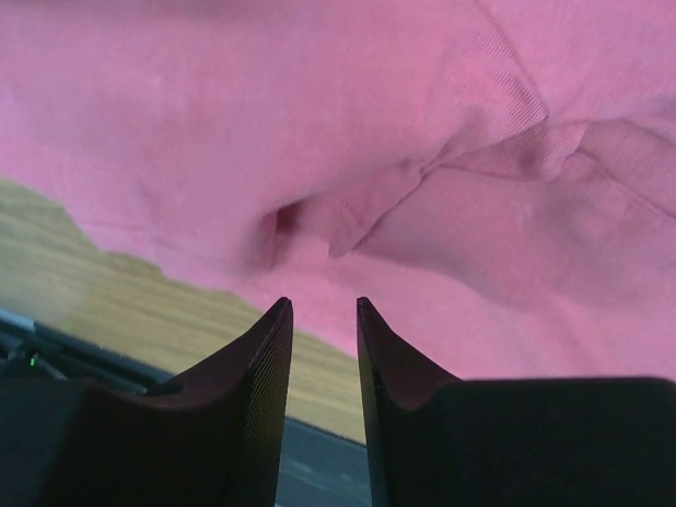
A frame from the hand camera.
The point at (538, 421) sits 3.2 centimeters from the camera.
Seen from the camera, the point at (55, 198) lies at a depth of 21.6 centimeters.
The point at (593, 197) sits 13.2 centimeters from the camera.
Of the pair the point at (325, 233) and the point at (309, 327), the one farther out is the point at (309, 327).
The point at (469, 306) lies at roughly 17.3 centimeters from the camera.
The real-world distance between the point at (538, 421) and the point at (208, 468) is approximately 4.5 centimeters.
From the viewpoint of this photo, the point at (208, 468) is 5.8 centimeters away.
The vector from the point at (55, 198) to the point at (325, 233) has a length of 14.5 centimeters.
